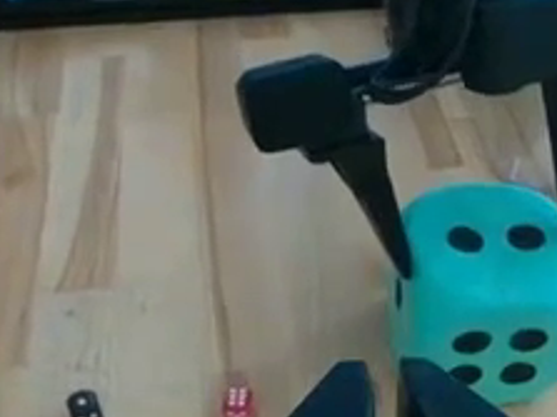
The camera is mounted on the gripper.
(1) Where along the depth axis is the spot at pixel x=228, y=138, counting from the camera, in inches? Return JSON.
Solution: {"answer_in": 21.7}
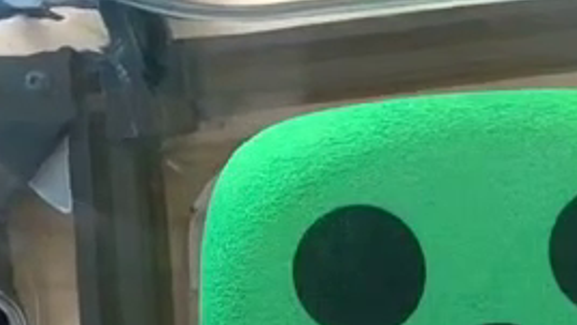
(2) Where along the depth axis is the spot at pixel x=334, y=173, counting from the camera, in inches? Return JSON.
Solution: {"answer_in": 3.4}
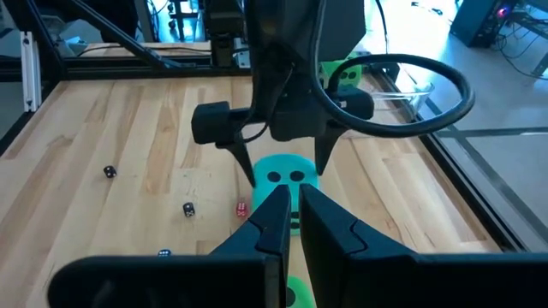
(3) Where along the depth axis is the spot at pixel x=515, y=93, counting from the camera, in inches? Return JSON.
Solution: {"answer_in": 91.3}
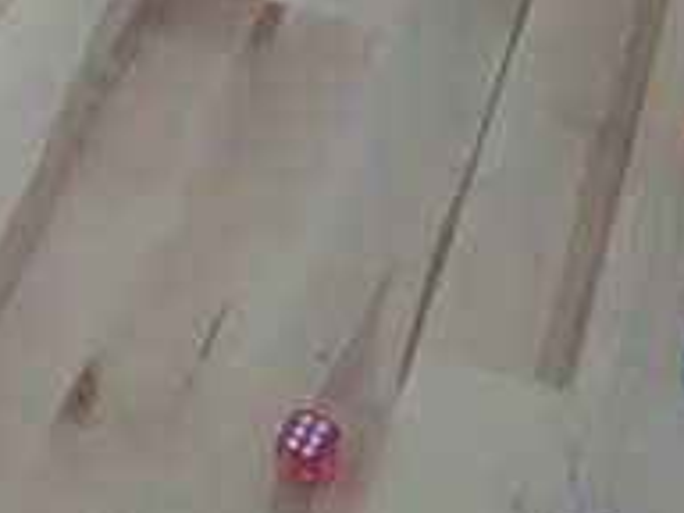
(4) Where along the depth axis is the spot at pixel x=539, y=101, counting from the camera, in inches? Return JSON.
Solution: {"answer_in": 14.5}
